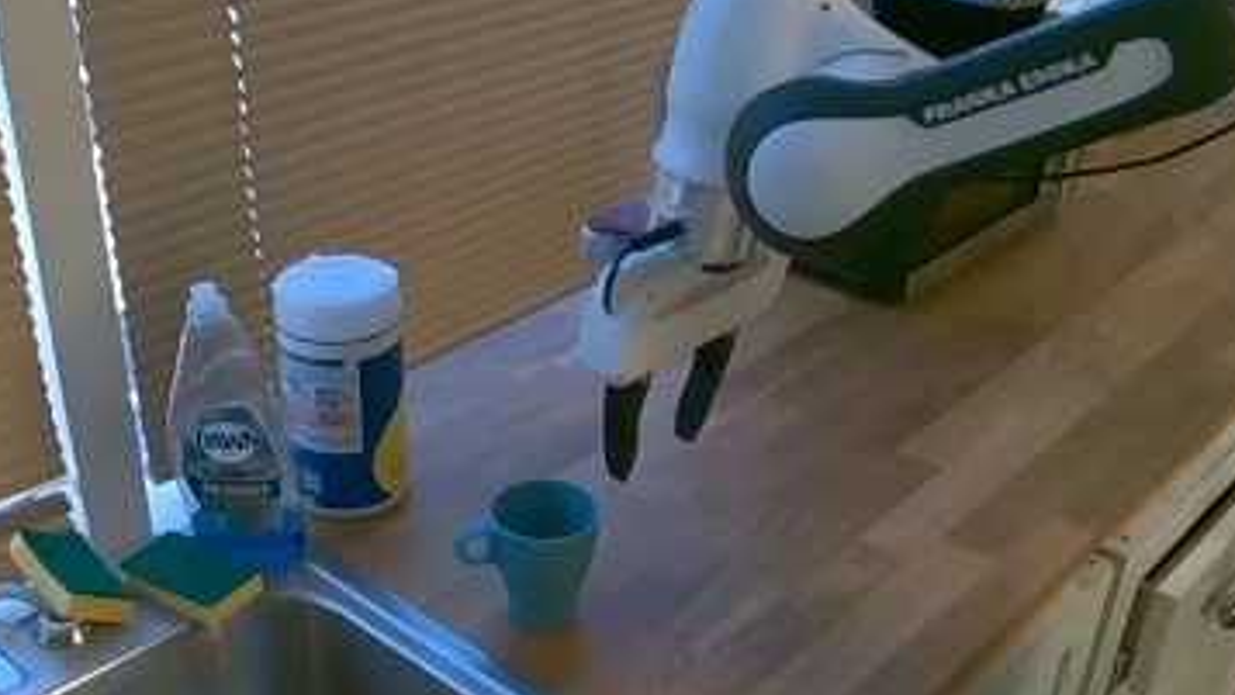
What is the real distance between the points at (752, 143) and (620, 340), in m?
0.165
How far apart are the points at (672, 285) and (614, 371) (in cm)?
6.6
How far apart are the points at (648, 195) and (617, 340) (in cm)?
10.1
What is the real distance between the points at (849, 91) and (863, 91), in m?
0.007
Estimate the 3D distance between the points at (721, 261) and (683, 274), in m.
0.032
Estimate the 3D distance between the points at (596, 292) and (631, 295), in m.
0.025
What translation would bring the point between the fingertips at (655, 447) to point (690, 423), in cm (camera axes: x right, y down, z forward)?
2.9, -1.7, 2.2
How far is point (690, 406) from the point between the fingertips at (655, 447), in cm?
4.4
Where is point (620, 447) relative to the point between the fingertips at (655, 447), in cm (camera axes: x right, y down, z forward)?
-3.1, -0.1, -4.7
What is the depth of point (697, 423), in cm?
101.9
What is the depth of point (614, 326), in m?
0.862
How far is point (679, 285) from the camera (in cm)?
88.0
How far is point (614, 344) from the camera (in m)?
0.865
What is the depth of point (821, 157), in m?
0.717
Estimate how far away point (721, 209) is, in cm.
85.6
